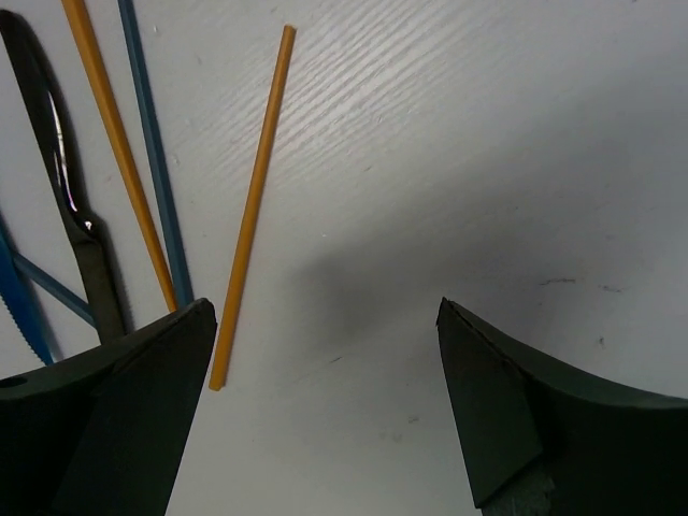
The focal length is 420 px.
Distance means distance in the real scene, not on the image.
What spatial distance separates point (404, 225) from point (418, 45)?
7.6 cm

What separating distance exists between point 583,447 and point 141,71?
219 millimetres

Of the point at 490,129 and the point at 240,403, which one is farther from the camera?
the point at 240,403

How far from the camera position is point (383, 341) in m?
0.215

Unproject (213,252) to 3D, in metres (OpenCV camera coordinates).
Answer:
(-0.067, -0.006, 0.216)

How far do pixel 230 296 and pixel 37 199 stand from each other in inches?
4.67

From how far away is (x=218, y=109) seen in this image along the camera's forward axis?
0.194m

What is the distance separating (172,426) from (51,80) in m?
0.188

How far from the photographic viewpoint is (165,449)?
0.108m

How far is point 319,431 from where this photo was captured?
0.781ft

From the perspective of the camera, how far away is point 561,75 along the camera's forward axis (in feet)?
0.548

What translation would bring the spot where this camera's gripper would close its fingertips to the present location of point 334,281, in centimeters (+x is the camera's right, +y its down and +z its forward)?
(0.2, -0.8, 6.0)

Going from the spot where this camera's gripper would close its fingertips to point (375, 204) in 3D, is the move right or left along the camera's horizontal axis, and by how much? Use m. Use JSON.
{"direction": "right", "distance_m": 0.021}

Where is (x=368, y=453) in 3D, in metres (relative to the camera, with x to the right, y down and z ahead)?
(0.014, 0.107, 0.237)

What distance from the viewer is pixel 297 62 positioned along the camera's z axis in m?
0.182

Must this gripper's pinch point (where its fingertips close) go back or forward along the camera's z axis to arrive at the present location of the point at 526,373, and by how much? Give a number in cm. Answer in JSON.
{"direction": "back", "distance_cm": 6.5}

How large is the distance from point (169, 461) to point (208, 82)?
0.159 metres

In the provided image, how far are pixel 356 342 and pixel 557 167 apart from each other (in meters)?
0.124

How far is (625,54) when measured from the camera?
0.529 ft

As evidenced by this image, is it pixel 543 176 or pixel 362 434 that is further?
pixel 362 434

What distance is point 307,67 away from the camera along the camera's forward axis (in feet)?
0.598

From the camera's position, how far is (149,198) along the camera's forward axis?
21.3cm

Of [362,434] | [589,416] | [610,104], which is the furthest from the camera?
[362,434]

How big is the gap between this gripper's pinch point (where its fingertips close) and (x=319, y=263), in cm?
6.1

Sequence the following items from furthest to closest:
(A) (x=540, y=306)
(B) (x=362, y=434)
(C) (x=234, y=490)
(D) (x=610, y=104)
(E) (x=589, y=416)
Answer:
(C) (x=234, y=490) > (B) (x=362, y=434) > (A) (x=540, y=306) > (D) (x=610, y=104) > (E) (x=589, y=416)

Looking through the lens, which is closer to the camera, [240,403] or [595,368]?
[595,368]

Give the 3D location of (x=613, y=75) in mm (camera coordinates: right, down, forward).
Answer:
(106, -74, 164)
